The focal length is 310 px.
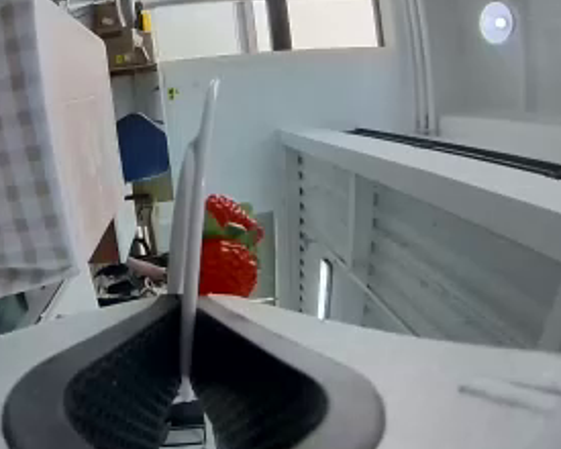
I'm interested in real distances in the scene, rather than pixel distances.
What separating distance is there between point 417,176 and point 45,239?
6.733ft

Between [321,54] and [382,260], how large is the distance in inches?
121.18

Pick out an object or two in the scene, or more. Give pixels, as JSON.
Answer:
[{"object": "plate", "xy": [194, 172]}, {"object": "strawberries", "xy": [229, 252]}]

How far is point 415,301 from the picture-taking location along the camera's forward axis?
108.87 inches

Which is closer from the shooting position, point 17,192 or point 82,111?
point 17,192

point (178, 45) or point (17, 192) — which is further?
point (178, 45)

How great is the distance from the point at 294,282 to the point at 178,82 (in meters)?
3.815

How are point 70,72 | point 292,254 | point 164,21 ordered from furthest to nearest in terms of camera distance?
point 292,254 > point 164,21 > point 70,72

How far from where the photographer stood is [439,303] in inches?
98.06

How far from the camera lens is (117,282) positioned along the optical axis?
10.586ft

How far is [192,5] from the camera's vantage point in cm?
365.8

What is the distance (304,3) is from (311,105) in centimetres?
171.4

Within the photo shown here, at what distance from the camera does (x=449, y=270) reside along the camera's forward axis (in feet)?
7.641

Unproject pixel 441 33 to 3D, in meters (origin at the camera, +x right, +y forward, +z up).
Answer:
(2.814, 4.386, 2.858)

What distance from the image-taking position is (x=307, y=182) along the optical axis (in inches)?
176.88

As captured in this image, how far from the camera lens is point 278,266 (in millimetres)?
5347

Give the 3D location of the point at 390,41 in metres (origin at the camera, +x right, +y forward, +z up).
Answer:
(2.055, 4.768, 2.959)

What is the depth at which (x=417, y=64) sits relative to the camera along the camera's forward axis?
15.098ft
